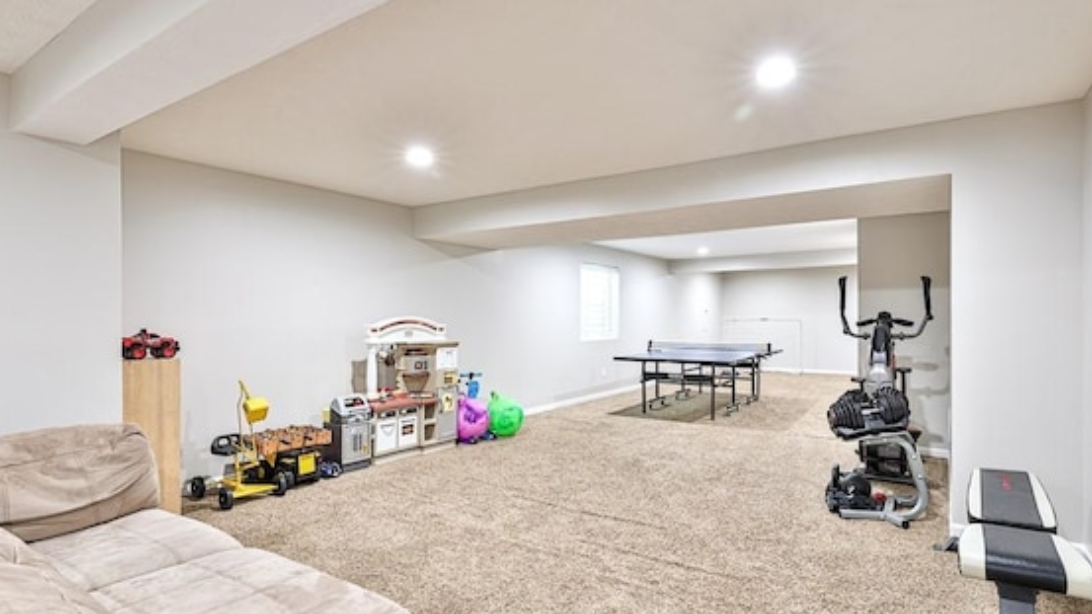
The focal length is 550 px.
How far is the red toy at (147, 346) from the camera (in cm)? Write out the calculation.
Edge pixels: (121, 346), (180, 343)
Physical span ≈ 35.0 cm
Apparent span = sqrt((180 - 121)^2 + (346 - 343)^2) = 59 px
Distance = focal length * physical span / apparent span = 550 * 35.0 / 59 = 326.3 cm
